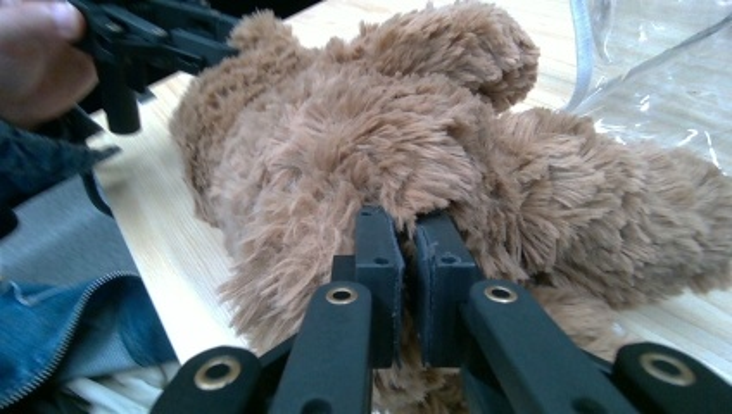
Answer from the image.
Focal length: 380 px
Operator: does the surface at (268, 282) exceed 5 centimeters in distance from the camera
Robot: yes
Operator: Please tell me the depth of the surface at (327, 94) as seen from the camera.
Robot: I'd estimate 14.5 centimeters.
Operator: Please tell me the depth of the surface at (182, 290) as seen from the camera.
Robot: 26.2 centimeters from the camera.
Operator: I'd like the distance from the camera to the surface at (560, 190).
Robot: Close to 13.7 centimeters.
